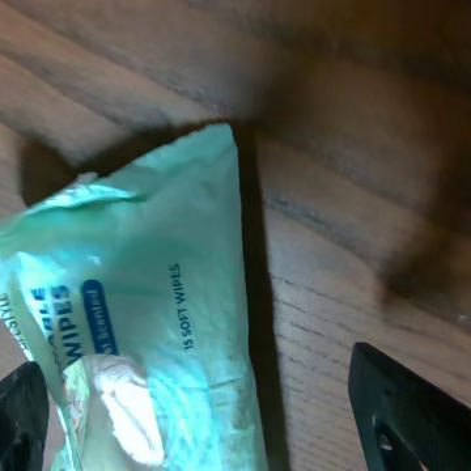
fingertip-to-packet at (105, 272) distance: 0.03 m
